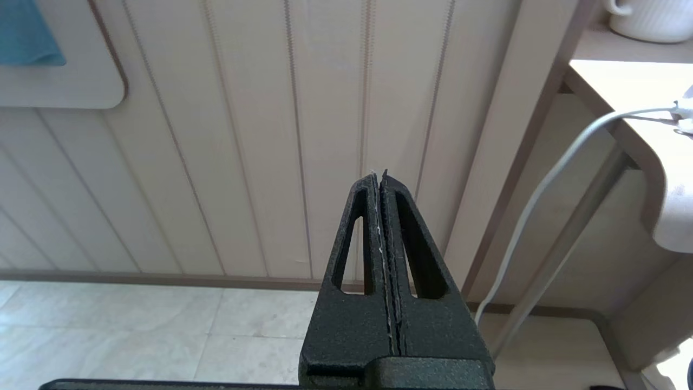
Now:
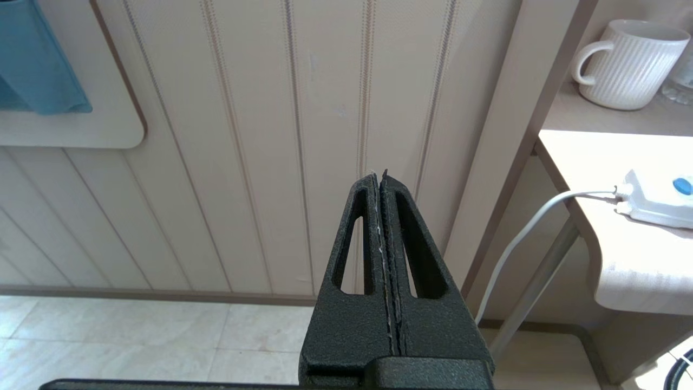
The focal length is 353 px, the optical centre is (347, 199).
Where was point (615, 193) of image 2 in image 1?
[675, 110]
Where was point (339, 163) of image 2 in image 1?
[338, 125]
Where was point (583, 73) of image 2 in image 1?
[618, 3]
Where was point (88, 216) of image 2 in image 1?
[69, 190]
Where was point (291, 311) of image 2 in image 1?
[287, 295]
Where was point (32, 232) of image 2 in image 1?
[9, 208]
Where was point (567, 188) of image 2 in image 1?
[611, 110]
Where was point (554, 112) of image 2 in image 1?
[585, 45]
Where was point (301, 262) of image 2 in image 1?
[299, 241]
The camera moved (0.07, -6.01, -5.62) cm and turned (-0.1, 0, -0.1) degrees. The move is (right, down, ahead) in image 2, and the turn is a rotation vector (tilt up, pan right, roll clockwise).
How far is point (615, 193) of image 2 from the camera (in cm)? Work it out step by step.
In image 1: (675, 110)
Lens distortion: small
Without the rotation = (675, 110) rotated by (0.1, 0, 0.1) degrees = (675, 110)
Shift in y = 110 - 193 = -83 px
Pixels from centre = 110 - 199 = -89 px
Depth = (focal length · move down - pixels from centre · move ahead) / shift = (353 · (-6.01) - (-89) · (-5.62)) / (-83) = (-2121.53 - 500.18) / (-83) = -2621.71 / (-83) = 31.6 cm
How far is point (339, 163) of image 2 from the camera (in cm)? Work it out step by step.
In image 1: (338, 125)
Lens distortion: small
Without the rotation = (338, 125) rotated by (0.1, 0, 0.1) degrees = (338, 124)
Shift in y = 124 - 163 = -39 px
Pixels from centre = 124 - 199 = -75 px
Depth = (focal length · move down - pixels from centre · move ahead) / shift = (353 · (-6.01) - (-75) · (-5.62)) / (-39) = (-2121.53 - 421.5) / (-39) = -2543.03 / (-39) = 65.2 cm
